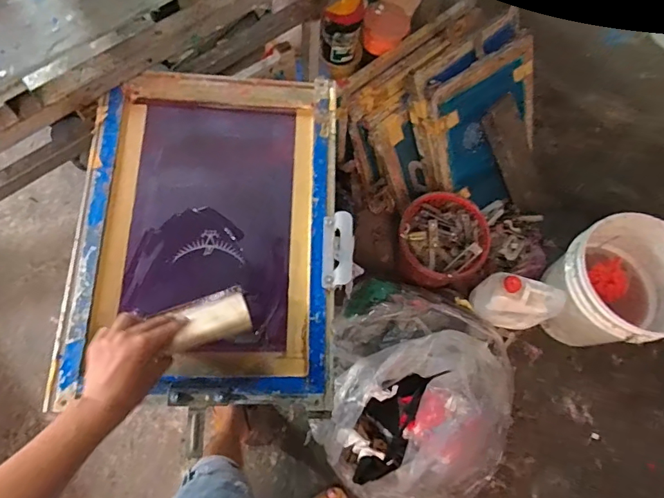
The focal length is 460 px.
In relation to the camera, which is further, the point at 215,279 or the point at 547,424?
the point at 547,424

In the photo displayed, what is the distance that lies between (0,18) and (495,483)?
4.831 feet

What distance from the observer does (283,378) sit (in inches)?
26.51

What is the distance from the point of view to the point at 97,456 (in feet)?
4.008

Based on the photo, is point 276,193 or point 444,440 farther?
point 444,440

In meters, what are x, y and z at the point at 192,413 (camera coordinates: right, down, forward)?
(-0.191, 0.226, 0.625)

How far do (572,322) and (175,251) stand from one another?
40.87 inches

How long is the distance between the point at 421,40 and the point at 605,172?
790 millimetres

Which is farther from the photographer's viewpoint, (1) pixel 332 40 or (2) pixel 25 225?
(2) pixel 25 225

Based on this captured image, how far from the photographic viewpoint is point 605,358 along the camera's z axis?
1314 millimetres

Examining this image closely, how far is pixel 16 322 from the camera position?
1.332m

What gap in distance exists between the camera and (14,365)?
4.261 feet

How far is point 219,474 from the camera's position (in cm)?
72.6

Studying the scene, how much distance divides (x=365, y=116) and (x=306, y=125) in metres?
0.453

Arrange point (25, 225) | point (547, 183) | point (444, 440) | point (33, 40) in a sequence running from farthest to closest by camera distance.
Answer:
point (547, 183)
point (25, 225)
point (444, 440)
point (33, 40)

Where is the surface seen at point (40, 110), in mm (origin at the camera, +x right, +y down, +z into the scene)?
(-446, -211, 698)

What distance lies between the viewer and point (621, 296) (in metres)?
1.244

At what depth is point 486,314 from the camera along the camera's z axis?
4.046 feet

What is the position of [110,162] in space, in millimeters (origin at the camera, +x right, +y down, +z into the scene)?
(-351, -137, 721)

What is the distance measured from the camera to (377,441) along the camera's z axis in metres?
1.163

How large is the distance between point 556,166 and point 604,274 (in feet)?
1.675

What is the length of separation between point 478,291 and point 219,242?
2.773ft

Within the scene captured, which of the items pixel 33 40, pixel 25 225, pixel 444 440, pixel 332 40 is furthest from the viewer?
pixel 25 225
